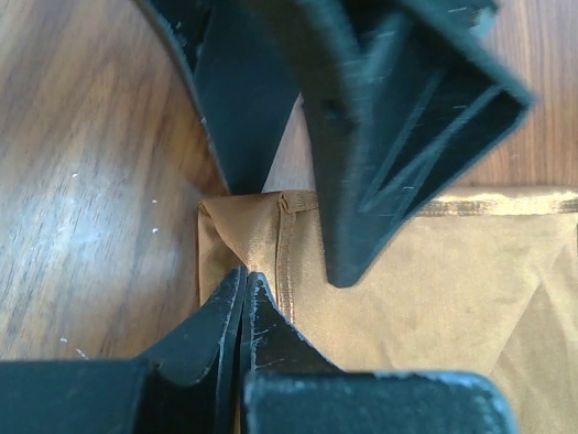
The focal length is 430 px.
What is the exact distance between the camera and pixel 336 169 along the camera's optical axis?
104mm

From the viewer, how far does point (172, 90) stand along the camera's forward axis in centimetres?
18.6

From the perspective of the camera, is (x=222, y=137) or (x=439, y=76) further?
(x=222, y=137)

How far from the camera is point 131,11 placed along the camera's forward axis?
184 mm

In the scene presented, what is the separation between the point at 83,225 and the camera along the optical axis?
0.162 meters

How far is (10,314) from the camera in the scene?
0.483 ft

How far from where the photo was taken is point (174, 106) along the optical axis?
0.608ft

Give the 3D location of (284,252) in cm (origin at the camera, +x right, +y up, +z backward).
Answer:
(-0.2, -1.5, -18.6)

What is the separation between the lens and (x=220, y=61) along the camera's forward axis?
0.472 feet

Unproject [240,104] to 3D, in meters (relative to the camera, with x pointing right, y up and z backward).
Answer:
(-0.018, 0.042, -0.158)

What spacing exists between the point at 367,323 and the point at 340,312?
0.051ft

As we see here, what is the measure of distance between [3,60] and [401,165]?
155mm

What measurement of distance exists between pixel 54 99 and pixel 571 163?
31.4cm

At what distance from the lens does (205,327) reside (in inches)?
3.65

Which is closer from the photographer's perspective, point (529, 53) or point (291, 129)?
point (291, 129)

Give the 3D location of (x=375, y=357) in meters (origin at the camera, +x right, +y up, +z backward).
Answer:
(0.041, -0.066, -0.204)

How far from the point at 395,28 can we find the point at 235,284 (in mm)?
81

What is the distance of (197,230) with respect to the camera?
0.591ft

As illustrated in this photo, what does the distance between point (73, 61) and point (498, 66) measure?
0.515ft

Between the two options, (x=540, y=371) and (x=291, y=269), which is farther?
(x=540, y=371)

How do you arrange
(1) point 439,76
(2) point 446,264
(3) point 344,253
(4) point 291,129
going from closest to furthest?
(1) point 439,76
(3) point 344,253
(4) point 291,129
(2) point 446,264

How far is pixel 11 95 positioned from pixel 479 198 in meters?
0.236

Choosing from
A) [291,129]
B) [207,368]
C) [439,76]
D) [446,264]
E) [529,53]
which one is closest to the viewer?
[207,368]
